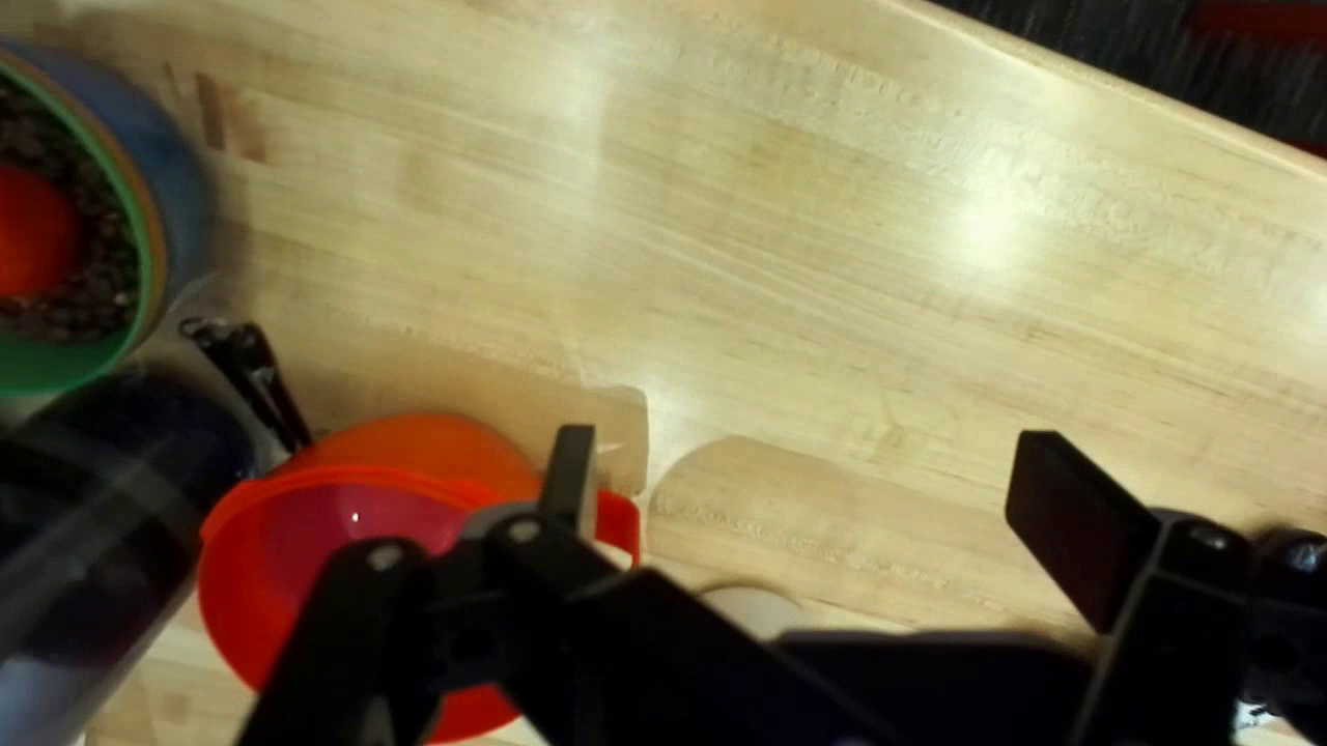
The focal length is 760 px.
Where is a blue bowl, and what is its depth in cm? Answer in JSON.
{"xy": [186, 196], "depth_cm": 26.9}
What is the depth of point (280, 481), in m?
0.258
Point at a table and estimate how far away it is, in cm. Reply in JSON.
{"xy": [787, 259], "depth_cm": 30.1}
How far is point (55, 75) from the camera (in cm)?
23.2
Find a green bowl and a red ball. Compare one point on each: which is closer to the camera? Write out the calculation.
Green bowl: pixel (47, 365), depth: about 27.6 cm
Red ball: pixel (36, 232), depth: about 24.8 cm
Compare the depths: 24.8 < 27.6
Answer: red ball
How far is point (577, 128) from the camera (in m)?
0.280
